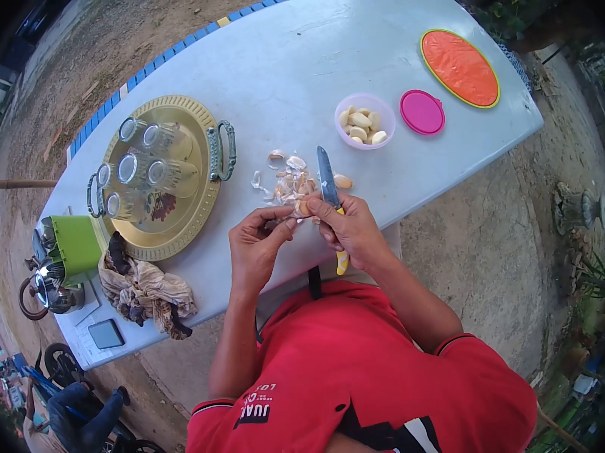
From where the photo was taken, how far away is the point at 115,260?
357mm

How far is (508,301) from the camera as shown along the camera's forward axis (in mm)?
964

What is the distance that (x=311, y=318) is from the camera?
37.8cm

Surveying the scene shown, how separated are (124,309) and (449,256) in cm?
130.7

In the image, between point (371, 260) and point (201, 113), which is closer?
point (371, 260)

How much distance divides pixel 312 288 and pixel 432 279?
2.827 feet

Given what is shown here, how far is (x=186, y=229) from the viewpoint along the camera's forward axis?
0.371m

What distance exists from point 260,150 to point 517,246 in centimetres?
152.1

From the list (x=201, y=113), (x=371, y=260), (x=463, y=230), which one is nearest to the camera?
(x=371, y=260)

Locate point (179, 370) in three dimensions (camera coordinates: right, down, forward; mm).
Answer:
(-810, 928, 1141)

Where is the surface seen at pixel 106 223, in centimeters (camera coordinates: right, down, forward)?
(-43.1, -1.2, 37.6)

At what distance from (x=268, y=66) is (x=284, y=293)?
48.9cm

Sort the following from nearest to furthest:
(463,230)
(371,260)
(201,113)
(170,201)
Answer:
(371,260) → (201,113) → (170,201) → (463,230)

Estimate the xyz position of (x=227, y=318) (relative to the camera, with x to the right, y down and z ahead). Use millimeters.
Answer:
(-111, 135, 312)

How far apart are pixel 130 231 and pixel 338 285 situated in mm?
467

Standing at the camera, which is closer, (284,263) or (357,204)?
(357,204)

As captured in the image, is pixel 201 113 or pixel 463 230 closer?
pixel 201 113

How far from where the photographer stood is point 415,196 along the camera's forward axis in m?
0.386

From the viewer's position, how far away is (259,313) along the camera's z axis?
494 mm

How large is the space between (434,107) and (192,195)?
19.36 inches

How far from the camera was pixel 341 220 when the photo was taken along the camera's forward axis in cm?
30.4

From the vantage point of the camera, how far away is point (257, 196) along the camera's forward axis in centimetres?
39.0

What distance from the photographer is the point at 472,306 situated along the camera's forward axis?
0.992 metres
